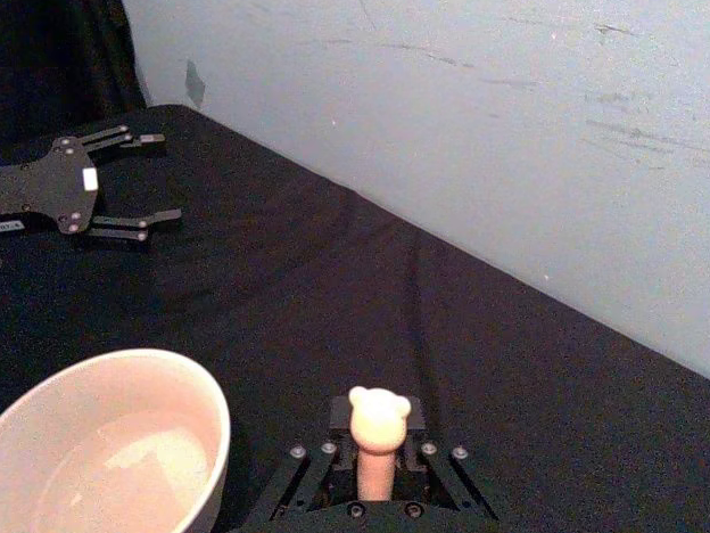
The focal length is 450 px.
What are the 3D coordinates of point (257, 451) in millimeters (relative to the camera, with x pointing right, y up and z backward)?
(-66, -125, -301)

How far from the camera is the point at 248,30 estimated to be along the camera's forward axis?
22.09 inches

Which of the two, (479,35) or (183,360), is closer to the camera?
(183,360)

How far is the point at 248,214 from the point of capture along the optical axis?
0.52 metres

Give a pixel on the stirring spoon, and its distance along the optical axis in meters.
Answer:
(377, 433), 0.135 meters

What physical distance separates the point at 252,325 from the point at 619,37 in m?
0.34

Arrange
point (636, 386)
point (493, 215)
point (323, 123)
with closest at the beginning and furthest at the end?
point (636, 386), point (493, 215), point (323, 123)

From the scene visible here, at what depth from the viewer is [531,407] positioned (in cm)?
32.3

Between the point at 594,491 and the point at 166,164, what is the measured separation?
0.60 meters

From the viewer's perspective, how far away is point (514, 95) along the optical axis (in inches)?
14.03

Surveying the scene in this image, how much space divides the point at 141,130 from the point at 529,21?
0.60 meters

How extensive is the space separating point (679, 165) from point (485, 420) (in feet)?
0.71

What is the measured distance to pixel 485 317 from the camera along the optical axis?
0.39 m

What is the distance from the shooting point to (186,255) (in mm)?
462

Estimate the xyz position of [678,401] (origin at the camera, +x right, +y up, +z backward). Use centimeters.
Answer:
(23.7, -9.9, -32.5)

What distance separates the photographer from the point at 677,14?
0.862 feet

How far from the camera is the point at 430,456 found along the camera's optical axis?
0.13m

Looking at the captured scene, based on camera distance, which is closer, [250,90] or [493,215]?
[493,215]
